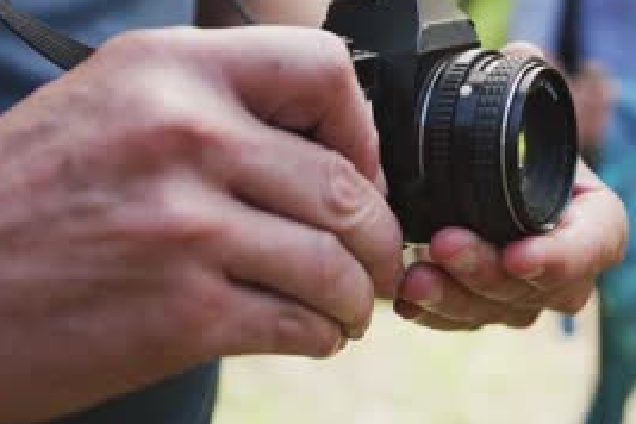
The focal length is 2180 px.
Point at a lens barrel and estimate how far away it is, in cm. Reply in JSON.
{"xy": [499, 144], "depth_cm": 70.6}
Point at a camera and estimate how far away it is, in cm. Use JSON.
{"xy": [458, 115], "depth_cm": 71.3}
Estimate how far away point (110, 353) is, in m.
0.584
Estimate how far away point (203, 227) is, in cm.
58.3
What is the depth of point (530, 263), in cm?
70.5
